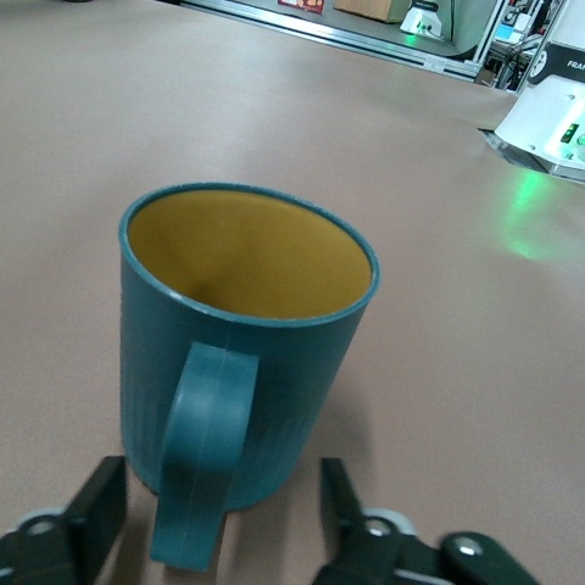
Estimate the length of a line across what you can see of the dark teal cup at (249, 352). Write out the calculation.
Actual size ≈ 11.6 cm
Edges: (249, 187), (249, 506)
Size in pixels = 506 − 187 = 319 px
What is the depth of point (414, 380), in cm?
24.8
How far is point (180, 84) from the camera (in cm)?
64.9
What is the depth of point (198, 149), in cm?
45.8
